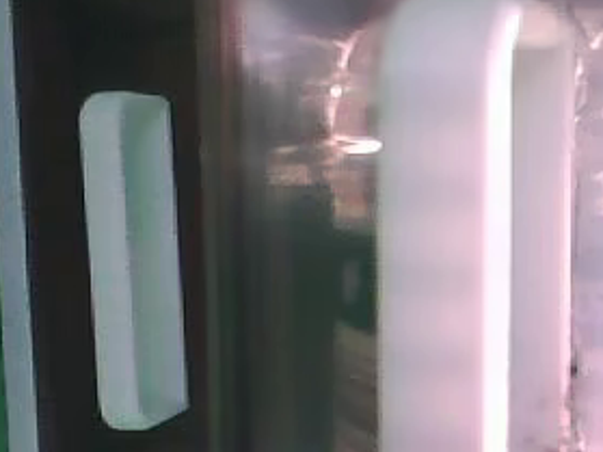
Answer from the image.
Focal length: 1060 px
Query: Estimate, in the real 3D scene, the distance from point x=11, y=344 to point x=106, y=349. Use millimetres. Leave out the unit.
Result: 61
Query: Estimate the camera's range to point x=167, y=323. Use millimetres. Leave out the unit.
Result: 345
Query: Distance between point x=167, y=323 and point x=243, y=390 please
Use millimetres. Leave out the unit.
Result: 32
